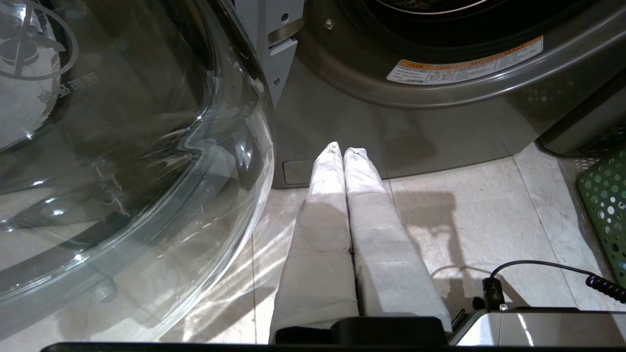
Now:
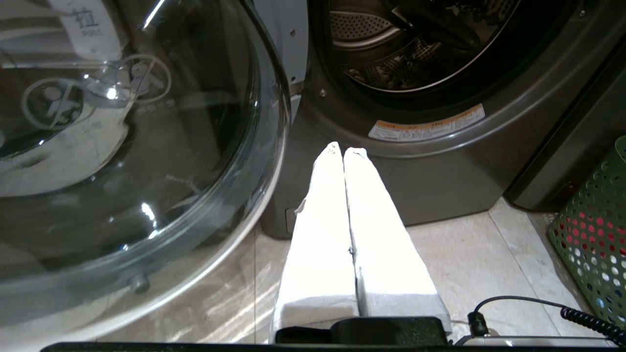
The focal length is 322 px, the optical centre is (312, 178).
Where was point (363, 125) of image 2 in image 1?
[381, 67]
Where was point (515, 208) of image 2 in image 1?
[545, 152]
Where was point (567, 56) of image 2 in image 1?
out of view
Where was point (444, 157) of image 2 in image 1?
[478, 104]
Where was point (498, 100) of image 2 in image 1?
[564, 31]
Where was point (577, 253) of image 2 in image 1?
[610, 211]
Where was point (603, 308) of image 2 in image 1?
[624, 270]
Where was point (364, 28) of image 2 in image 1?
out of view
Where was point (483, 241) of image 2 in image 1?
[503, 191]
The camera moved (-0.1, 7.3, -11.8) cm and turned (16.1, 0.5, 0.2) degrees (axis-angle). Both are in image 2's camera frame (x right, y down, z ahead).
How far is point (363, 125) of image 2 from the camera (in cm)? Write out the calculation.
Same point in image 1: (381, 67)
Lens distortion: small
With the camera's turn undone = (381, 67) rotated by (-16.1, -0.5, -0.2) degrees = (374, 161)
Disparity in y = 161 - 125 = 36 px
Pixels from centre = 161 - 178 = -17 px
Depth = (focal length · move down - pixels from centre · move ahead) / disparity = (322 · 7.3 - (-17) · (-11.8)) / 36 = (2350.6 - 200.6) / 36 = 2150 / 36 = 59.7 cm
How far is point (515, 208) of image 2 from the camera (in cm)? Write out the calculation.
Same point in image 1: (545, 152)
Lens distortion: small
With the camera's turn undone = (545, 152) rotated by (-16.1, -0.5, -0.2) degrees = (545, 242)
Disparity in y = 242 - 208 = 34 px
Pixels from centre = 242 - 178 = 64 px
Depth = (focal length · move down - pixels from centre · move ahead) / disparity = (322 · 7.3 - 64 · (-11.8)) / 34 = (2350.6 - (-755.2)) / 34 = 3105.8 / 34 = 91.3 cm
